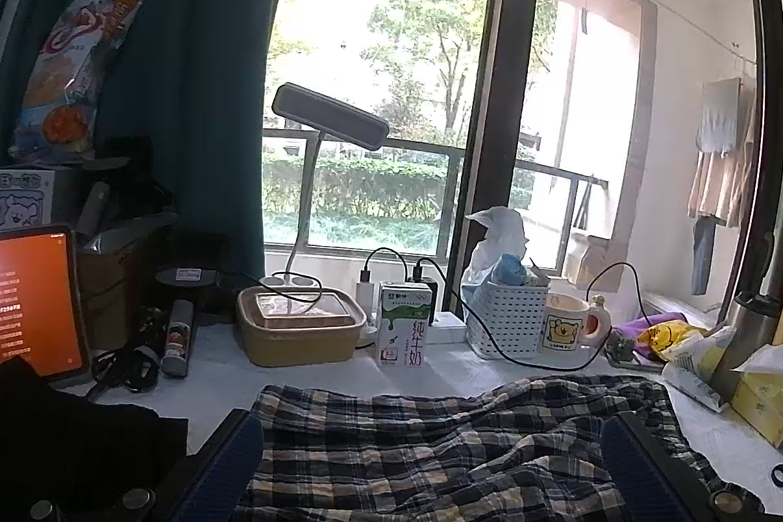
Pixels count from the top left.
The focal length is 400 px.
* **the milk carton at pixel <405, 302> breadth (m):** 0.062
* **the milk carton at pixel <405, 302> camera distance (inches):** 19.6
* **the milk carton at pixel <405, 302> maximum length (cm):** 11.0
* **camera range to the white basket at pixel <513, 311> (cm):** 55.8
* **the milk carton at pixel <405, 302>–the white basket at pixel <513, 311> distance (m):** 0.160
